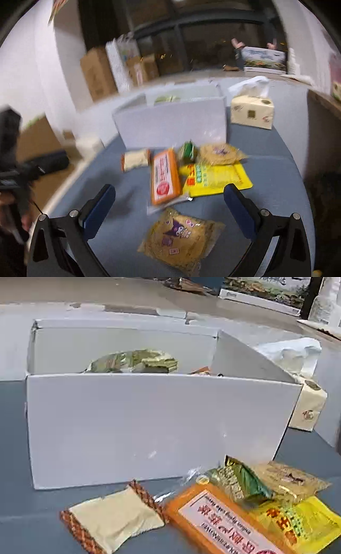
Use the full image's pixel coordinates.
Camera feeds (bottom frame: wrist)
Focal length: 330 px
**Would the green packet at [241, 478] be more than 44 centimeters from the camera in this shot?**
no

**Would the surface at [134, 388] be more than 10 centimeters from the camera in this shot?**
yes

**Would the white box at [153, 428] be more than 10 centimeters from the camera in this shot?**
yes

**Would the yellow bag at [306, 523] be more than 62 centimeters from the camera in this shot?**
no

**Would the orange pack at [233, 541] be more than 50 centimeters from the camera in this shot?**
no

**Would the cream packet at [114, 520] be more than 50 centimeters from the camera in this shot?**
no

